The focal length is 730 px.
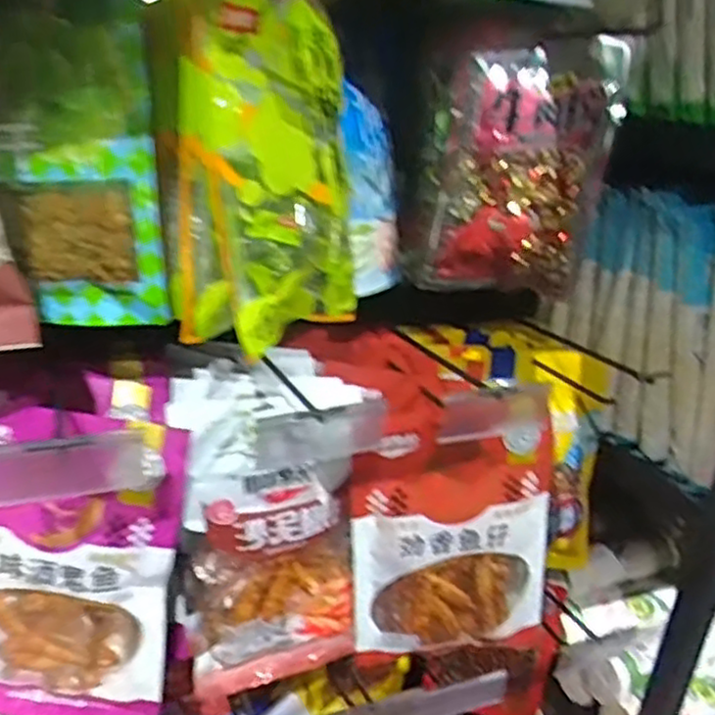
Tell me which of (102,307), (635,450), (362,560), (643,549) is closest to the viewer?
(102,307)

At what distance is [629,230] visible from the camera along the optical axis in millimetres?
842

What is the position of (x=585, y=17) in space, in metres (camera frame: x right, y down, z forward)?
(0.202, -0.301, 0.652)

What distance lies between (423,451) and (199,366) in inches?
9.15

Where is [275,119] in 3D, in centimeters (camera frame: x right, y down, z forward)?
(-5.8, -16.7, 51.8)

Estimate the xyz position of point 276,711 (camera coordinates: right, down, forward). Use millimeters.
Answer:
(-69, 301, 617)

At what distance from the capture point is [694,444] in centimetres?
77.4

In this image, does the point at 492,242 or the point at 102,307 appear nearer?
the point at 102,307

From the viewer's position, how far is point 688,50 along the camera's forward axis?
2.397 ft

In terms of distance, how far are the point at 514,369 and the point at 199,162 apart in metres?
0.46

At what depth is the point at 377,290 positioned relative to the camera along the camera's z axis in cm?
72.2

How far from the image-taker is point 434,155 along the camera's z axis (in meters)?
0.76

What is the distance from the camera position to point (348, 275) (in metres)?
0.61

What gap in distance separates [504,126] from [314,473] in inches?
14.37

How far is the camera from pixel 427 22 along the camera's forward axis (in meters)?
0.71

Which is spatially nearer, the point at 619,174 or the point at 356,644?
the point at 356,644

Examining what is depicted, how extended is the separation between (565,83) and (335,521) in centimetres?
46.2

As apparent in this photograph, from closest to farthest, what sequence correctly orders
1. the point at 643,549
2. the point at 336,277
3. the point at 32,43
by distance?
the point at 32,43, the point at 336,277, the point at 643,549

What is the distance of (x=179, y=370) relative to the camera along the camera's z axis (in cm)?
69.8

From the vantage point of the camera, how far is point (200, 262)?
1.725 ft

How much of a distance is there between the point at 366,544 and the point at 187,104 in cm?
40.2

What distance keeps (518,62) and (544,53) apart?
0.02 meters

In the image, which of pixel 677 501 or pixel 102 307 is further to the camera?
pixel 677 501
